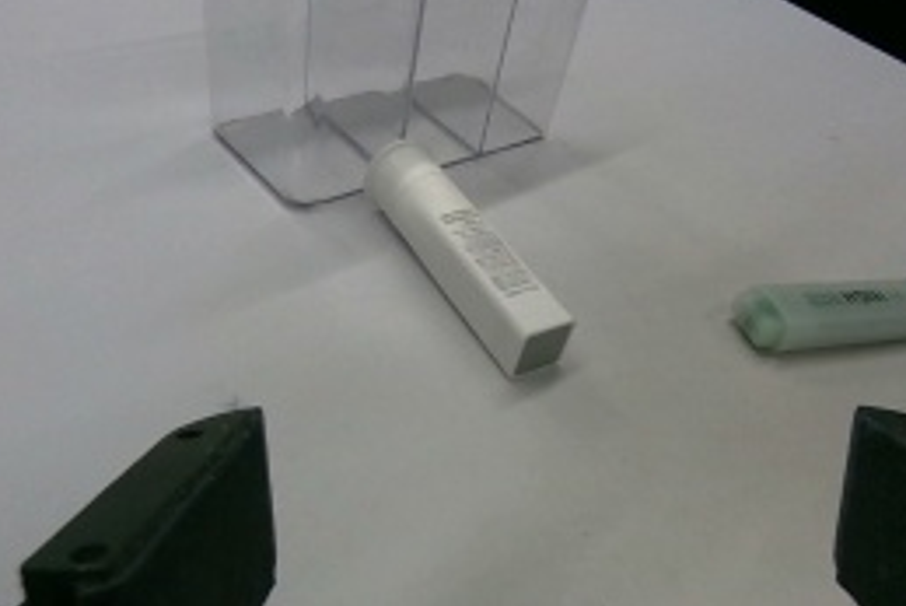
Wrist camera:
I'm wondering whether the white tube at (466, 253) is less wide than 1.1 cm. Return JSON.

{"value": false}

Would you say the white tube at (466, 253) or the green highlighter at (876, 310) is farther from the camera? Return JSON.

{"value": "green highlighter"}

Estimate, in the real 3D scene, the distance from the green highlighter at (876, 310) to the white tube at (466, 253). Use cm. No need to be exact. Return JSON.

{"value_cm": 15}

